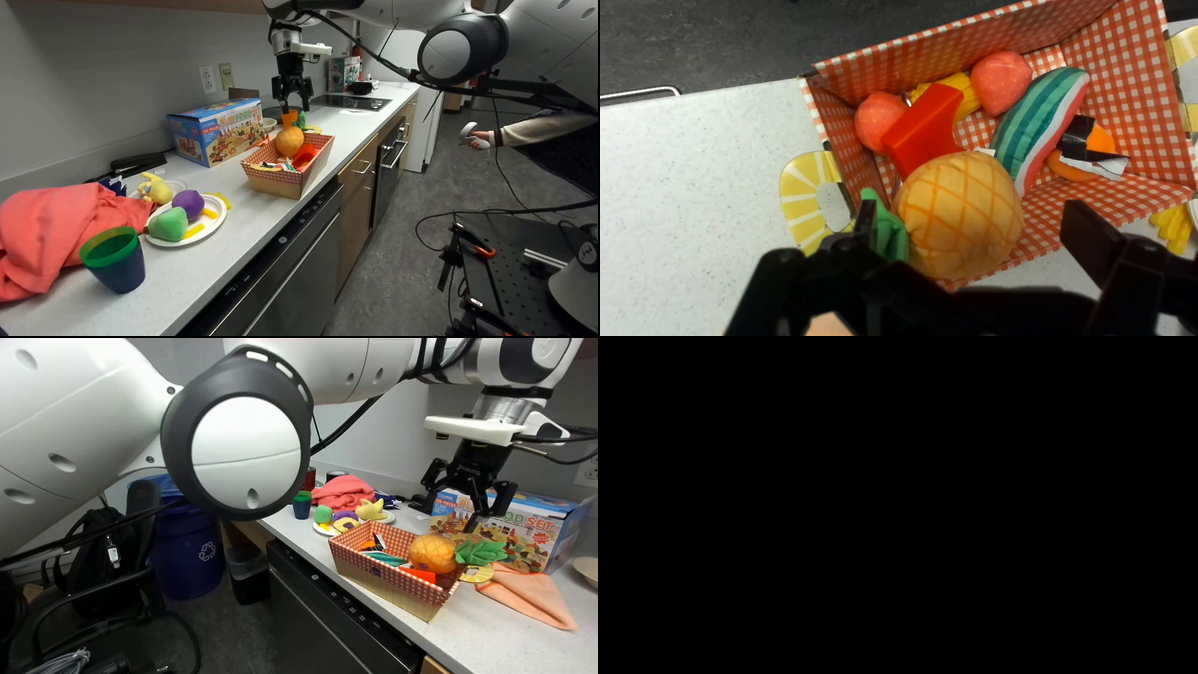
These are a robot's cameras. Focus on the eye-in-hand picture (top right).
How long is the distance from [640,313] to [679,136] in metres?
0.169

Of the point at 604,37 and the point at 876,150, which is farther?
the point at 604,37

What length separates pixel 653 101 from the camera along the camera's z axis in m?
0.304

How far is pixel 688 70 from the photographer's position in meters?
1.105

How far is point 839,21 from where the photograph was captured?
1152 mm

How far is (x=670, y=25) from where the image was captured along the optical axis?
1.089 meters

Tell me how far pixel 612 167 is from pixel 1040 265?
0.419 meters

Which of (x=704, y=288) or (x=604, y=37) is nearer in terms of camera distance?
(x=704, y=288)

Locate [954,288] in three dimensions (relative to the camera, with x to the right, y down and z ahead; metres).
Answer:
(0.040, 0.088, 0.249)

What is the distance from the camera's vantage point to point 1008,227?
0.725 feet

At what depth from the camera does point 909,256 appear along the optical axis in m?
0.225

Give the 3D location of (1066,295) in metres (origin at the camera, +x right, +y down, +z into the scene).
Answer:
(0.046, 0.035, 0.094)

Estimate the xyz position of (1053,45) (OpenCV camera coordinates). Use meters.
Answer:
(0.150, -0.120, 0.336)

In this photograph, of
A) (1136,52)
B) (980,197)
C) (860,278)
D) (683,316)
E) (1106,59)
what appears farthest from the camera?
(683,316)

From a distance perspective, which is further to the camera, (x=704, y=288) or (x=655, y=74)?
(x=655, y=74)

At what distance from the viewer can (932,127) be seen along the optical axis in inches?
10.30

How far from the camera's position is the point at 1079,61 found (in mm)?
323

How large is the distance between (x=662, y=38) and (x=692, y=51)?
9.5cm

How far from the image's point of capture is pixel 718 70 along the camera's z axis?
3.664 feet

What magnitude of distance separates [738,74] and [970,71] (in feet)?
3.340

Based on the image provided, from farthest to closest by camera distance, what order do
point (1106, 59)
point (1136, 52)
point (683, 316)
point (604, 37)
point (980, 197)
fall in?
point (604, 37) > point (683, 316) > point (1106, 59) > point (1136, 52) > point (980, 197)

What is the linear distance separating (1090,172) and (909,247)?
0.173 meters

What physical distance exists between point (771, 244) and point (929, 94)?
20.5 centimetres
